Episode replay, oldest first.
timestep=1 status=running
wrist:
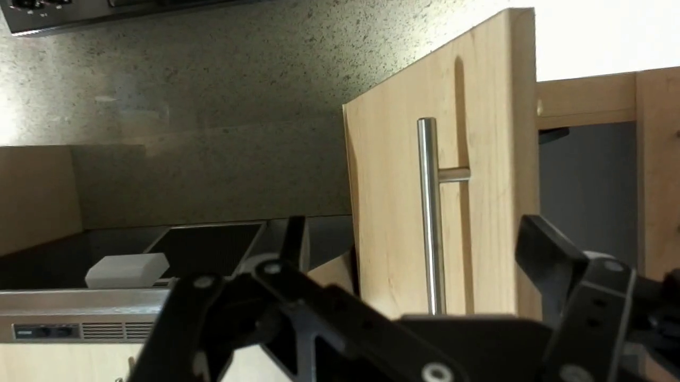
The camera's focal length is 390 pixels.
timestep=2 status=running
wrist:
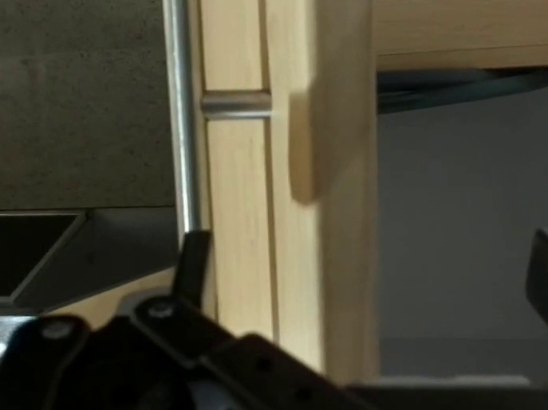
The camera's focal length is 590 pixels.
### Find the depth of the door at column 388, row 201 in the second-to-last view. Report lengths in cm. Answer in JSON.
{"value_cm": 43.9}

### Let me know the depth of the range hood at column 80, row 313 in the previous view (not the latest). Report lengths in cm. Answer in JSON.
{"value_cm": 70.1}

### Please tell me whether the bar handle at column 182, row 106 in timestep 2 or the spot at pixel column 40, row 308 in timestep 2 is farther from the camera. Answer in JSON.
{"value": "spot at pixel column 40, row 308 in timestep 2"}

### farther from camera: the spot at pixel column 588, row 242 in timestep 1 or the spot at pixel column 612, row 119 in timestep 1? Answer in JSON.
{"value": "spot at pixel column 588, row 242 in timestep 1"}

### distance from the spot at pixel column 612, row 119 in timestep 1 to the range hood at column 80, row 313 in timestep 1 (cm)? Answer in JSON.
{"value_cm": 91.5}

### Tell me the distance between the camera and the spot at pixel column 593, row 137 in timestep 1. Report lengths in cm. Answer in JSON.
{"value_cm": 59.6}

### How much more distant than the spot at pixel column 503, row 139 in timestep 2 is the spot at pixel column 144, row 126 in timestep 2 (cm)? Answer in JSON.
{"value_cm": 28.5}

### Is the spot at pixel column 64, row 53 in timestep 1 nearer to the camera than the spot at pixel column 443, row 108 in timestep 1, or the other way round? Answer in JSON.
{"value": "spot at pixel column 443, row 108 in timestep 1"}

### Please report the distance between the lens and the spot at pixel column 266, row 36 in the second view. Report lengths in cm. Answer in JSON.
{"value_cm": 18.1}

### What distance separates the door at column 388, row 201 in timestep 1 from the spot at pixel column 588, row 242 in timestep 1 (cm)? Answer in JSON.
{"value_cm": 39.6}

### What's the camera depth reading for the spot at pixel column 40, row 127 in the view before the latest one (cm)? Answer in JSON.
{"value_cm": 102.5}

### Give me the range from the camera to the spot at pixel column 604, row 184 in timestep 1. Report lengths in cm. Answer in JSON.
{"value_cm": 60.7}

